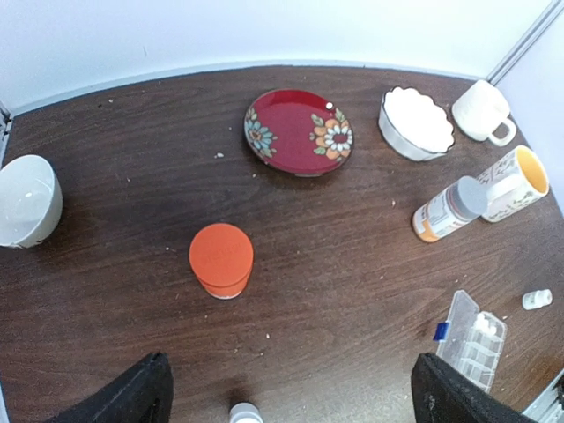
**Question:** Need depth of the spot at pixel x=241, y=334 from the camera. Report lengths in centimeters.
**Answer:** 31 centimeters.

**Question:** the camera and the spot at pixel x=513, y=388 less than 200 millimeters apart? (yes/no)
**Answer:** No.

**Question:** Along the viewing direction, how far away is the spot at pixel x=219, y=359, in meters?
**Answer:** 0.29 meters.

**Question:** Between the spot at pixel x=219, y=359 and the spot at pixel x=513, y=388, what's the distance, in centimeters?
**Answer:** 46 centimeters.

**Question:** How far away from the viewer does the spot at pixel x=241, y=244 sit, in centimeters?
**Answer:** 24 centimeters.

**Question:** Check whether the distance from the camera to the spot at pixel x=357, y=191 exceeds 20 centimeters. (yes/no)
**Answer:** Yes.

